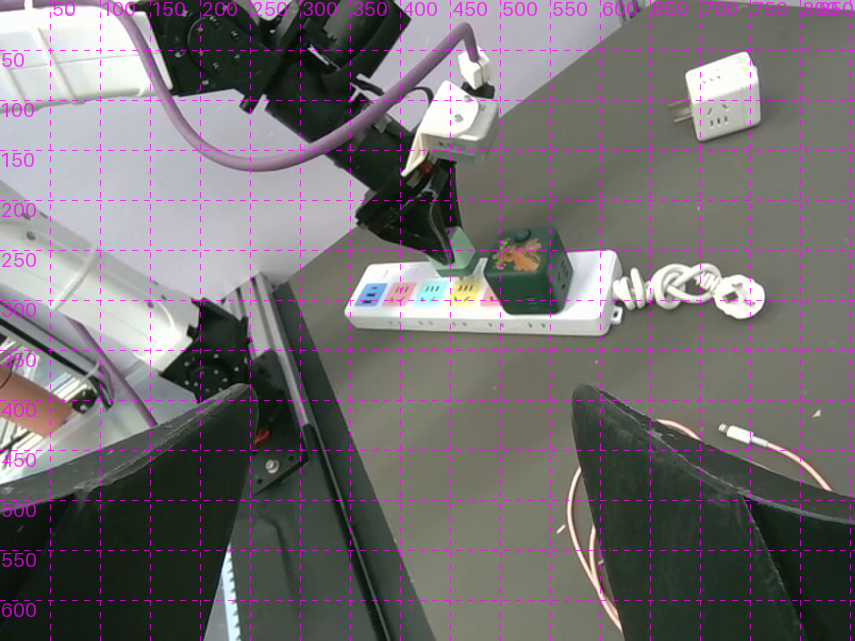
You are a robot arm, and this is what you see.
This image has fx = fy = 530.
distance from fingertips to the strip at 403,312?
0.414m.
